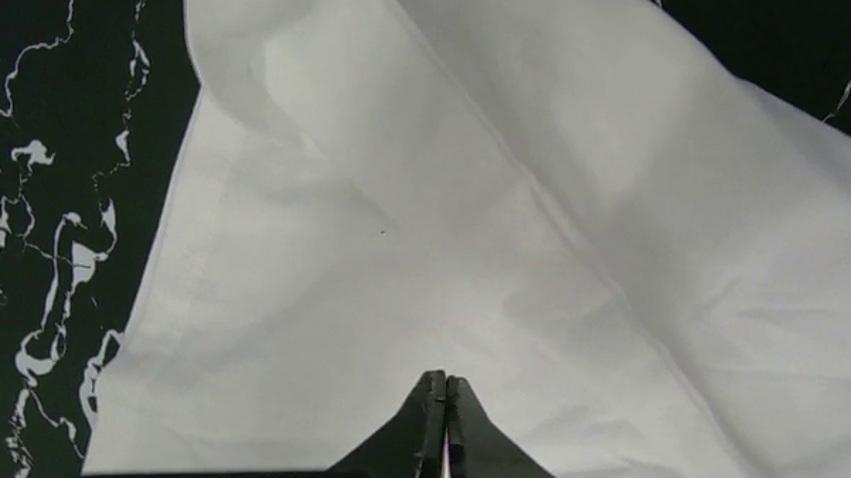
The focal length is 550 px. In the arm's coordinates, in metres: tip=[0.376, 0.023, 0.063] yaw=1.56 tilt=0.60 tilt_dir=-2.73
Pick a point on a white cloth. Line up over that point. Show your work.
White cloth: at (499, 180)
Spot straight below the gripper: (489, 328)
Gap right in the picture ≈ 0.001 m
Gap up in the picture ≈ 0.052 m
Picture right, in the arm's axes = (cos(yaw), sin(yaw)) = (cos(1.56), sin(1.56)) = (0.011, 1.000)
Picture up, in the arm's axes = (-sin(yaw), cos(yaw)) = (-1.000, 0.011)
Move = gap right × picture right + gap up × picture up = 0.001 × (0.011, 1.000) + 0.052 × (-1.000, 0.011) = (-0.052, 0.002) m
Goal = tip + move = (0.376, 0.023) + (-0.052, 0.002) = (0.324, 0.025) m
Distance to move = √((-0.052)² + 0.002²) = 0.052 m
Lined up before the move (within 0.02 m)? 0.052 ≥ 0.02, so no
